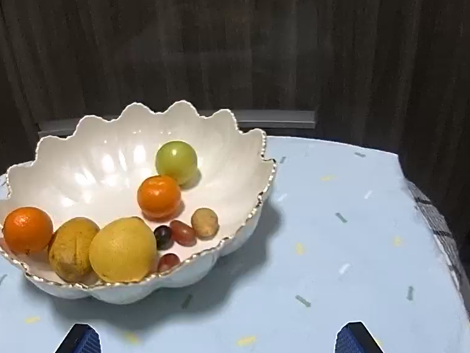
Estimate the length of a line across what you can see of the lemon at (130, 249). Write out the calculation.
True span ≈ 5.6 cm
Endpoints: (89, 251), (156, 248)
Apparent span = √((156 - 89)² + (251 - 248)²) = 67 px
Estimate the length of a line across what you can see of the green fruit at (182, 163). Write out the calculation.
True span ≈ 4.9 cm
Endpoints: (158, 150), (197, 172)
Apparent span = √((197 - 158)² + (172 - 150)²) = 45 px
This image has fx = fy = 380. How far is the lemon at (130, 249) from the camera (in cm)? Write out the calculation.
Depth = focal length · true span / apparent span = 380 · 5.6 / 67 = 31.8 cm
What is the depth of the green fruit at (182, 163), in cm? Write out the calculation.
Depth = focal length · true span / apparent span = 380 · 4.9 / 45 = 41.4 cm
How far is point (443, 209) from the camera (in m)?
0.770
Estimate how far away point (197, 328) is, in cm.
29.6
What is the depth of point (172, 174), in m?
0.403
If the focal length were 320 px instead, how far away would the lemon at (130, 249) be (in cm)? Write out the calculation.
Depth = focal length · true span / apparent span = 320 · 5.6 / 67 = 26.7 cm
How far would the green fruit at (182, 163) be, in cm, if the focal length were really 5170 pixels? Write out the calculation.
Depth = focal length · true span / apparent span = 5170 · 4.9 / 45 = 563.0 cm
